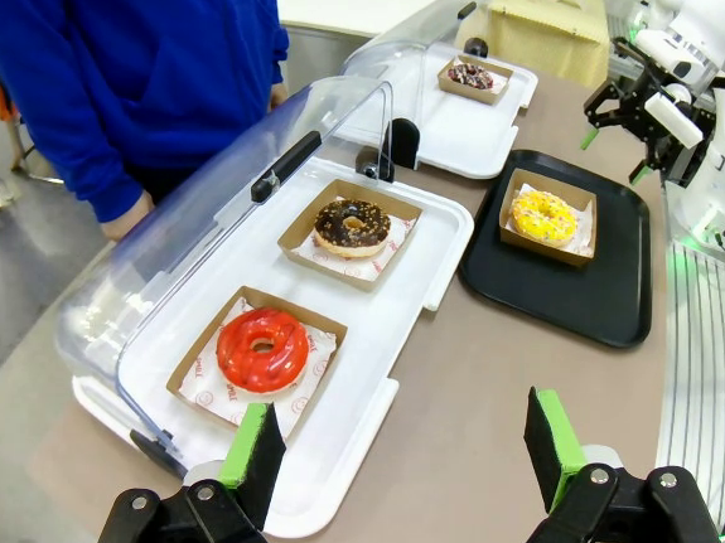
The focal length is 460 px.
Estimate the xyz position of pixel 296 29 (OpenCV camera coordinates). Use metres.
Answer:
(-0.188, -0.687, 1.167)

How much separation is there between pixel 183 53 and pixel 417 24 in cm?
36.4

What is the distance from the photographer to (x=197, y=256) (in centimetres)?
31.2

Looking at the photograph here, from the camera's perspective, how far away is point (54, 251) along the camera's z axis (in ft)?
5.61

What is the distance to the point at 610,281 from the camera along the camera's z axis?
55.6 cm

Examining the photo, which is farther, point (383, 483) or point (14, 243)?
point (14, 243)

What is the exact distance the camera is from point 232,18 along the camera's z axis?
572mm

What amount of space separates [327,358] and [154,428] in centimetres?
19.1

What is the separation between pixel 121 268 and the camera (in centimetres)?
31.3

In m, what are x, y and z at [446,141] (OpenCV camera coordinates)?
(0.141, -0.218, 0.738)

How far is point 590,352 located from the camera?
0.48m

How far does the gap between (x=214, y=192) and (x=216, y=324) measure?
17.5 centimetres

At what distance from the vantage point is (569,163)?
2.394 feet

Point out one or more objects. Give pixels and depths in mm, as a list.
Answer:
- dark donut [472, 76]: 852 mm

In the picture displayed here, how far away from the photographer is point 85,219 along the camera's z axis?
1837mm

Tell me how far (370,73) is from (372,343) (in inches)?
12.98

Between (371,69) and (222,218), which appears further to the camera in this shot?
(371,69)

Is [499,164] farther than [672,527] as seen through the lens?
Yes
